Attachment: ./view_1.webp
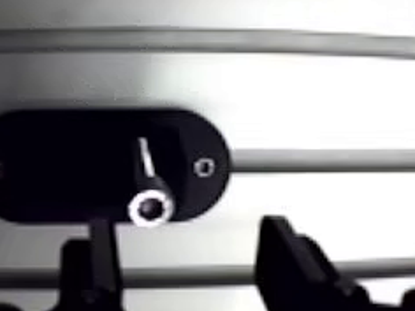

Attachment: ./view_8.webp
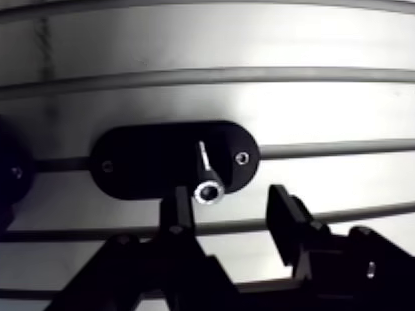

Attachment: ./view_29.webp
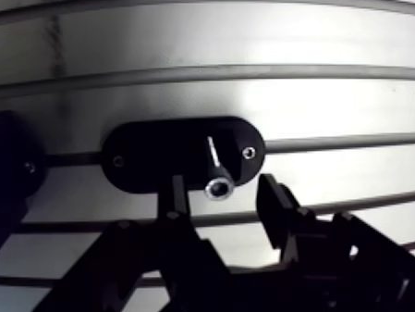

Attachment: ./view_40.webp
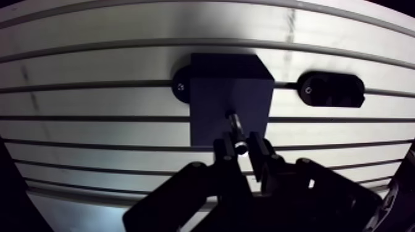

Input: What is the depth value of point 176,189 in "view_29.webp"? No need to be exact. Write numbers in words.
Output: One hundred sixty millimetres.
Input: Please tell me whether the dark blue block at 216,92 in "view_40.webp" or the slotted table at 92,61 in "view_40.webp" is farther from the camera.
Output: The slotted table.
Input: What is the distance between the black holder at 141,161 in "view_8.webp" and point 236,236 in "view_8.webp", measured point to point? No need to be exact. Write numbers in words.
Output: Eighty-five millimetres.
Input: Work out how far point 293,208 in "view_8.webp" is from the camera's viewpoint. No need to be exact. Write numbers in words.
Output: One hundred fifty-five millimetres.
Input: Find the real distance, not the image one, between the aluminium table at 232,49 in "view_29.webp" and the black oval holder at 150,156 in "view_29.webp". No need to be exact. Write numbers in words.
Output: Eighty-four millimetres.
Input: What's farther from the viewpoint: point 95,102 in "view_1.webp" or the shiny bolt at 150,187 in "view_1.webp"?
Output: Point 95,102 in "view_1.webp".
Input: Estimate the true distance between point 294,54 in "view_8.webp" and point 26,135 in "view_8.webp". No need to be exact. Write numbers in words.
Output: One hundred seventy-eight millimetres.
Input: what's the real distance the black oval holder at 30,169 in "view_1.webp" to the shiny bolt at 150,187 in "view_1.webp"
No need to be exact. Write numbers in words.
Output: Fifty-nine millimetres.
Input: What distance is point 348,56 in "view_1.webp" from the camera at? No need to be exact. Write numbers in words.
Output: Two hundred eighty-five millimetres.
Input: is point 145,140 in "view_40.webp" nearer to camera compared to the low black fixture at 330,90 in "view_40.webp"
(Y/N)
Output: N.
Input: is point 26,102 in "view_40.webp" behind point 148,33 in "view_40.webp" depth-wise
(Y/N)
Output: Y.
